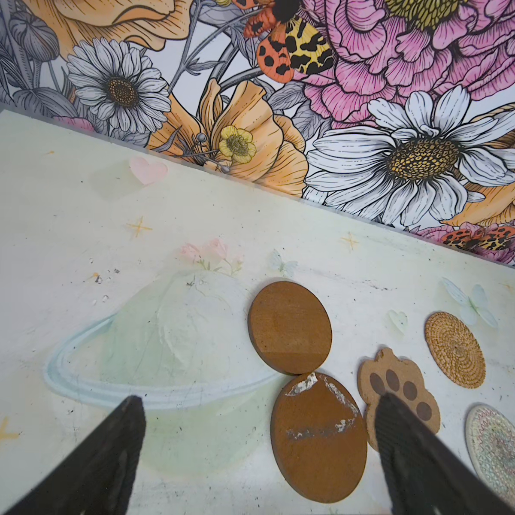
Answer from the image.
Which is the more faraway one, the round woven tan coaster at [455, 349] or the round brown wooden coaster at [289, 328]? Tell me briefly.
Farther: the round woven tan coaster

